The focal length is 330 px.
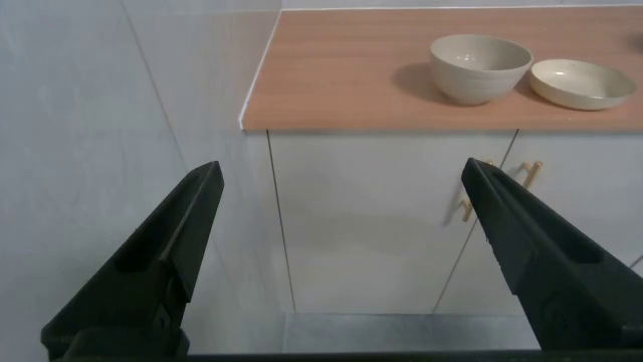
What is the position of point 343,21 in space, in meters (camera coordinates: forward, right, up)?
(0.792, 0.054, 0.395)

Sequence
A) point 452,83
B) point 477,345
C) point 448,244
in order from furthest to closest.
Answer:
point 477,345 > point 448,244 > point 452,83

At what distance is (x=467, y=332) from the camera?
0.968 metres

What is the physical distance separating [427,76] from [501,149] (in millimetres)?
175

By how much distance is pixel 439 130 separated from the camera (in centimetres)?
44.9

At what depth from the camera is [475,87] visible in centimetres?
45.8

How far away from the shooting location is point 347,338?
964mm

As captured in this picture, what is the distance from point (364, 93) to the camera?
1.665 feet

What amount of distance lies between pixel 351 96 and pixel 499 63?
262 mm

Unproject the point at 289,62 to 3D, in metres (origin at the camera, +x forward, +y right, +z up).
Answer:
(0.599, -0.056, 0.223)

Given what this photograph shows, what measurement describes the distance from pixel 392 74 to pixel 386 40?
17.6 cm

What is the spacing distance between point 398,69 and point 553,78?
0.844 ft

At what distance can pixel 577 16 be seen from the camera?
0.803m

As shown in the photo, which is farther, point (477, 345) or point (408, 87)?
point (477, 345)

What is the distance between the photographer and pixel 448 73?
46.8cm

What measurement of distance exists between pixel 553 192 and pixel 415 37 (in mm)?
412

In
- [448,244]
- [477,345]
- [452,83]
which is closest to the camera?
[452,83]

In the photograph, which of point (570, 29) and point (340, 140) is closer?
point (340, 140)

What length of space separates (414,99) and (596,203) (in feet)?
1.215

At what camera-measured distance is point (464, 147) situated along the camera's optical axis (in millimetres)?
476

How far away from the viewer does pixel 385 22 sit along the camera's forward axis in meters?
0.781

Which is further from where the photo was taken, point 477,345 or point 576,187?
point 477,345

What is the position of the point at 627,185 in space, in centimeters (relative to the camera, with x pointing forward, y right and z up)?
(52.2, 49.4, -0.1)
